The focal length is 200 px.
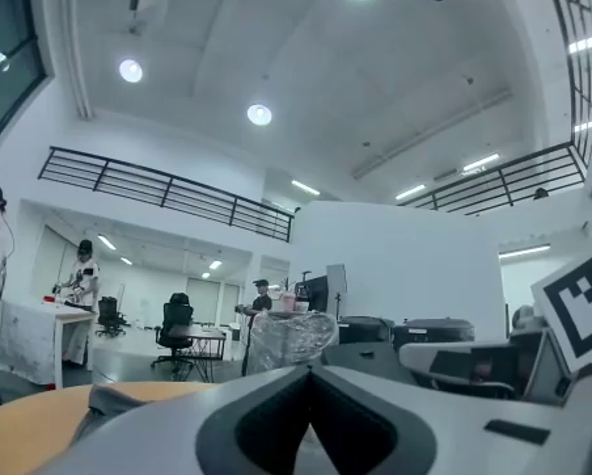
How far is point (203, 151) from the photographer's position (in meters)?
4.66

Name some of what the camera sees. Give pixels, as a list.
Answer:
- shirt (115,399)

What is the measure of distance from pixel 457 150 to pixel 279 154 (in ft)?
17.89

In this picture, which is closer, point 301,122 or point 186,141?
point 186,141

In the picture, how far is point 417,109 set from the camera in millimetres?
4350

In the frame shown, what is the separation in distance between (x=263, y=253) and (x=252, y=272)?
20.28 inches

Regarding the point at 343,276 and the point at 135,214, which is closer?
the point at 343,276

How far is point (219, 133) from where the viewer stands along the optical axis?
4804 millimetres

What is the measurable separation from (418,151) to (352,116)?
2341 millimetres

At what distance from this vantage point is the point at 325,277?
297.2cm

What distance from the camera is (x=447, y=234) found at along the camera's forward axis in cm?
188.1

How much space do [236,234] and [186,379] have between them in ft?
9.81

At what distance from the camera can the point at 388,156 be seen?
5.82m

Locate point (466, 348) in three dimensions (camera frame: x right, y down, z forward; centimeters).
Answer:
(13.0, 8.0, 10.5)

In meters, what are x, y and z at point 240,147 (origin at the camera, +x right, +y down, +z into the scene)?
(-1.478, -2.416, 5.087)

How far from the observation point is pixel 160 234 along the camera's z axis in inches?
145.99

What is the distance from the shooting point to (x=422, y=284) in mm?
1946

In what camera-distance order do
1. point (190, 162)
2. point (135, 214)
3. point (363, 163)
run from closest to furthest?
point (135, 214) → point (190, 162) → point (363, 163)
